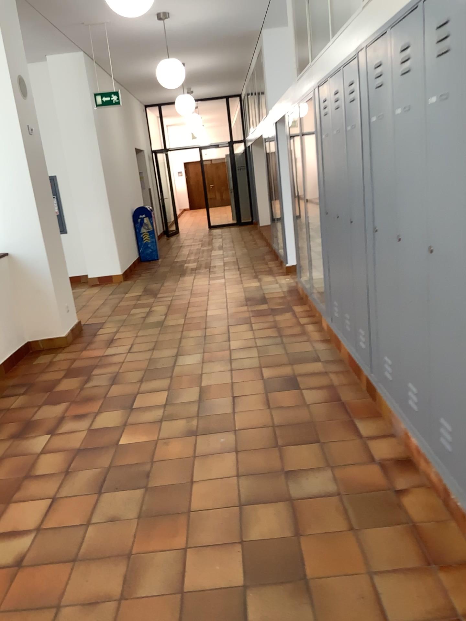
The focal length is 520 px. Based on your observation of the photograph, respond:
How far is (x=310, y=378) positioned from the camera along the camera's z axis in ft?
12.9

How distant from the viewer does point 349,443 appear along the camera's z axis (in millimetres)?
2973

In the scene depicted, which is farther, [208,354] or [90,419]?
[208,354]

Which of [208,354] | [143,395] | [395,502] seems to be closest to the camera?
[395,502]

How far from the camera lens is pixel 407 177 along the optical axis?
7.99 ft

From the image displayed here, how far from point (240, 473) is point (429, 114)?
1973mm

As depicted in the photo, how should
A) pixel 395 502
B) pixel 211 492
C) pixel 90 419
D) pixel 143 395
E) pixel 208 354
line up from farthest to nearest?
pixel 208 354, pixel 143 395, pixel 90 419, pixel 211 492, pixel 395 502

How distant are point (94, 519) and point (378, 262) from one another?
208cm

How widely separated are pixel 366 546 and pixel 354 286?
189 centimetres

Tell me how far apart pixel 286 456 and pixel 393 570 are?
954 mm

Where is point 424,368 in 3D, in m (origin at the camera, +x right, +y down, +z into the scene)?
(0.92, 0.31, 2.47)

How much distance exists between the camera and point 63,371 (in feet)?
15.2

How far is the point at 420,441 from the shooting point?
8.73ft

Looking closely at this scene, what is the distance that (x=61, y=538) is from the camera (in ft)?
8.00

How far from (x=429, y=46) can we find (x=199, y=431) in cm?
243

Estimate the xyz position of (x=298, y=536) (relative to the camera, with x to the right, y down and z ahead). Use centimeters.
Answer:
(29, 102, 227)

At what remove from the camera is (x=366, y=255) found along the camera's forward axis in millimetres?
3264

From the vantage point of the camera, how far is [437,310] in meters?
2.24

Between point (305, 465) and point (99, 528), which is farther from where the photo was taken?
point (305, 465)

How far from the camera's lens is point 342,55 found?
3281mm

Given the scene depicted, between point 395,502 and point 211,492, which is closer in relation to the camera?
point 395,502

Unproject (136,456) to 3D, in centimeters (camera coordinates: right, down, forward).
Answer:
(-57, 91, 309)

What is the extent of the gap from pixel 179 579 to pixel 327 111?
3.28 meters
